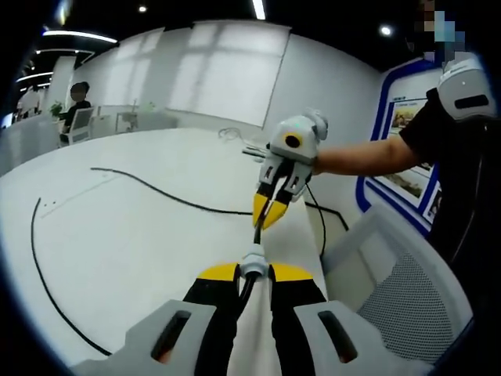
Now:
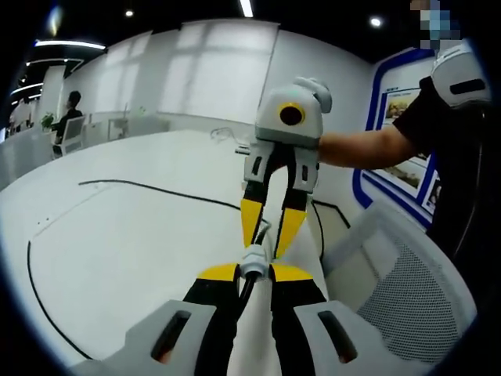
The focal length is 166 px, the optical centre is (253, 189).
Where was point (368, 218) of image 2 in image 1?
[366, 222]
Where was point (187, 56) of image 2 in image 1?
[198, 54]
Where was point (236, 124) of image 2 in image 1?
[244, 125]
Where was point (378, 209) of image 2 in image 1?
[377, 213]
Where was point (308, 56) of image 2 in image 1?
[319, 62]
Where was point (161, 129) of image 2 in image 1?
[169, 126]
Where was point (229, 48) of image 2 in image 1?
[241, 50]
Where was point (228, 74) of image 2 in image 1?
[238, 75]
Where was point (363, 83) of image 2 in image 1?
[371, 91]
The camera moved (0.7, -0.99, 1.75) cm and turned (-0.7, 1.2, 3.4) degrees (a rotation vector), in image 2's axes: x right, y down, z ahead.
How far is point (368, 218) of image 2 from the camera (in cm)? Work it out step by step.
Match in image 1: (366, 222)
Lens distortion: too large to triangulate
Estimated depth ~ 25.2 cm
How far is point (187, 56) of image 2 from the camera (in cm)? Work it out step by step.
Match in image 1: (198, 54)
Lens distortion: too large to triangulate
Estimated depth ~ 183.3 cm
